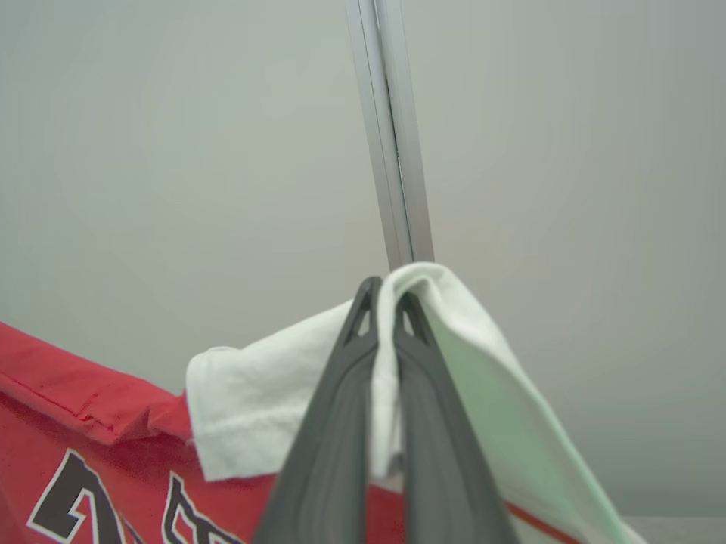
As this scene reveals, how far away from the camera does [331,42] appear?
0.489 meters

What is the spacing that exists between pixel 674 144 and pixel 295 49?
493 mm

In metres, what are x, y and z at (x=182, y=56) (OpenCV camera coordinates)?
(-0.270, -0.324, 0.561)

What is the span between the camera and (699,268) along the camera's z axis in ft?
1.361

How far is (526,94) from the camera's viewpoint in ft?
1.406

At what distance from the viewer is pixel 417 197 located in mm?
506

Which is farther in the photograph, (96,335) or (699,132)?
(96,335)

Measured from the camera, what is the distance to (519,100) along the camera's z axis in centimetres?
43.3

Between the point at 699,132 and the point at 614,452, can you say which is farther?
the point at 614,452

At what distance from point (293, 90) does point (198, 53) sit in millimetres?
165

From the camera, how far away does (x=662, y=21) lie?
363 mm

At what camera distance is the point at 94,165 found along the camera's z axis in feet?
2.187

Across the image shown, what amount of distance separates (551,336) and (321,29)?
0.523 meters

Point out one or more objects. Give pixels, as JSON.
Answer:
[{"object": "garment", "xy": [256, 400]}]

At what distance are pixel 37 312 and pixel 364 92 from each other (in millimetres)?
844

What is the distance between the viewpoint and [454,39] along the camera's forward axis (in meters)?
0.438

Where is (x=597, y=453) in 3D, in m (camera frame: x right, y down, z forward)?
(0.350, 0.274, 0.523)

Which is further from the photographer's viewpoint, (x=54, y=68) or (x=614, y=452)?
(x=54, y=68)
